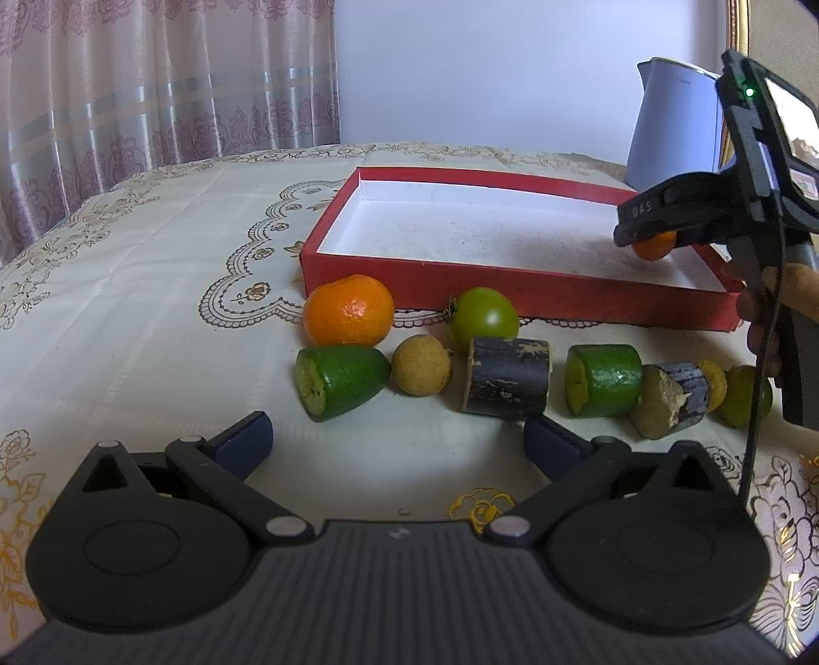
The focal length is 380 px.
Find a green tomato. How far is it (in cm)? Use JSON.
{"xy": [481, 312], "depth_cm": 17.4}
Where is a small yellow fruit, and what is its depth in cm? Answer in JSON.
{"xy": [422, 366], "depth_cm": 15.6}
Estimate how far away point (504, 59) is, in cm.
89.2
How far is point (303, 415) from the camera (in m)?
0.158
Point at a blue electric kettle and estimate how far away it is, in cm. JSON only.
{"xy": [678, 132], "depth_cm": 38.6}
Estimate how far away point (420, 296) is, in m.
0.210
